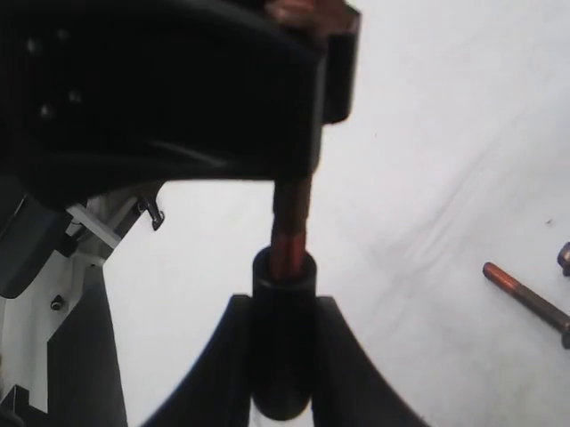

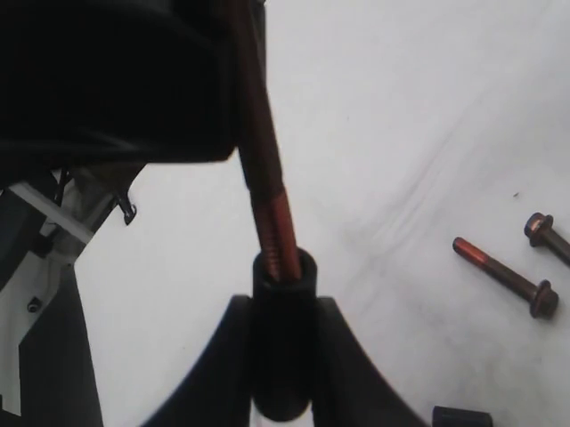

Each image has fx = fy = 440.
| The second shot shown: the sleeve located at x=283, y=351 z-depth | 0.108 m |
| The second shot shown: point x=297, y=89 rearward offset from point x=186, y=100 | 0.345 m |
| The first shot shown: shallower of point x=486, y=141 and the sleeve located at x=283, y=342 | the sleeve located at x=283, y=342 |
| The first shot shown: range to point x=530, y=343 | 0.222 m |
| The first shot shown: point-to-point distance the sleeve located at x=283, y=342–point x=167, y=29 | 0.069 m |
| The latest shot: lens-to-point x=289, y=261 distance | 0.101 m |
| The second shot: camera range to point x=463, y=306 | 0.241 m |
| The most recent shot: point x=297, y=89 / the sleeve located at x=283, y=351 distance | 0.344 m |
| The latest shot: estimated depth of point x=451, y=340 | 0.239 m |
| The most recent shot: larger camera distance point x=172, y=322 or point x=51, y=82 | point x=172, y=322 |
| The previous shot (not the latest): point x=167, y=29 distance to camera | 0.070 m |
